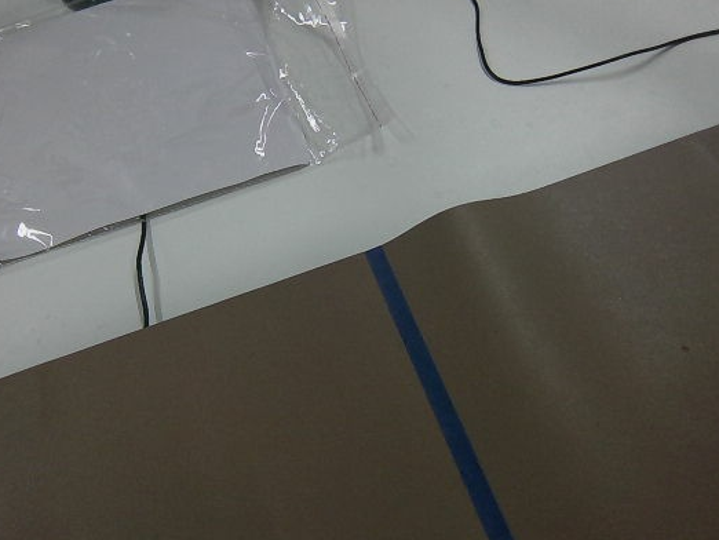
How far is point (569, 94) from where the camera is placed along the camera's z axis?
0.551 m

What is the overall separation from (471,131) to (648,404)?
0.302 metres

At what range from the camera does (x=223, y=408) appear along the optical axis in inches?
12.62

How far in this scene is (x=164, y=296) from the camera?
48.2 cm

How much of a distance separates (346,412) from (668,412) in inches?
5.95

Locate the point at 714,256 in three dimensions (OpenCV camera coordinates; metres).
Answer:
(0.186, -0.007, 0.336)

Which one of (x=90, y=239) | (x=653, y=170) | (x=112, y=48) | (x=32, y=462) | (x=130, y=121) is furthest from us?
(x=112, y=48)

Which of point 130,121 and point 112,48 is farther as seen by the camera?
point 112,48

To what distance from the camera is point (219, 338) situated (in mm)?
341

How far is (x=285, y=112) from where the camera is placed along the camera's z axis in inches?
22.38

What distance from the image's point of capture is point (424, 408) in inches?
12.18

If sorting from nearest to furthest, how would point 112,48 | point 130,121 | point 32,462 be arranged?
point 32,462 → point 130,121 → point 112,48

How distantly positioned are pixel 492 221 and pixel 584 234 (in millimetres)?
50

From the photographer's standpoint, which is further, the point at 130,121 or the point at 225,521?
the point at 130,121

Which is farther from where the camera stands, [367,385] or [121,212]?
[121,212]

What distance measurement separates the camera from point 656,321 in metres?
0.321

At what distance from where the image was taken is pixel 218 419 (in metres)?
0.318

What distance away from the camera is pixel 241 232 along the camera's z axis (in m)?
0.507

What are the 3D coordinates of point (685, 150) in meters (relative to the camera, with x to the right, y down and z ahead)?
(0.188, -0.069, 0.373)

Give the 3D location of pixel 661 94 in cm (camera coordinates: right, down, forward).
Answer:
(25.2, -14.7, 54.0)

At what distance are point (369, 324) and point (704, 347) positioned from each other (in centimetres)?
16.5

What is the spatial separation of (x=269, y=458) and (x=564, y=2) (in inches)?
20.39

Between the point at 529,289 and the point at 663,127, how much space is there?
271 mm
